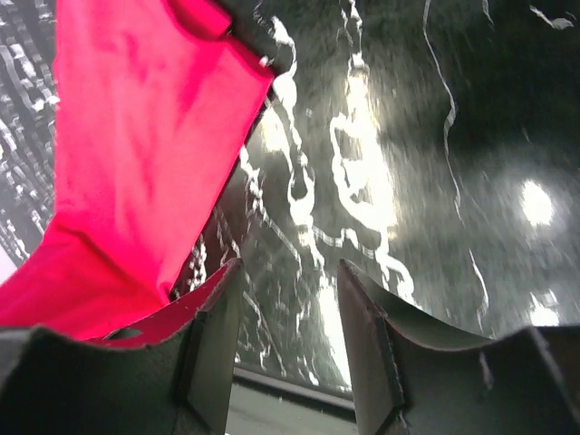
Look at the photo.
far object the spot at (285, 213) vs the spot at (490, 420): The spot at (285, 213).
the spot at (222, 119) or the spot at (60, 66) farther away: The spot at (60, 66).
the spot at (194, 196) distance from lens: 0.277 m.
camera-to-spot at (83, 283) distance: 0.383 m.
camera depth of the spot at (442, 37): 0.150 m.
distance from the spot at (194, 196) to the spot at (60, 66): 0.149 m.
